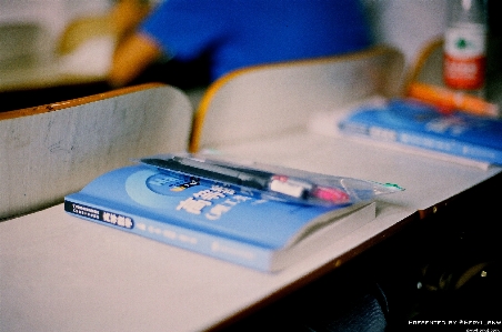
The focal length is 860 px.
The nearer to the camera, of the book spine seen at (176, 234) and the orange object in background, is the book spine.
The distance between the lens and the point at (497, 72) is 1.405 meters.
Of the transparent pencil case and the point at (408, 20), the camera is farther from the point at (408, 20).
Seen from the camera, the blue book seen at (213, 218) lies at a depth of 0.713 meters.
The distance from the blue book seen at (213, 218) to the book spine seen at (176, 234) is 0.034 meters.
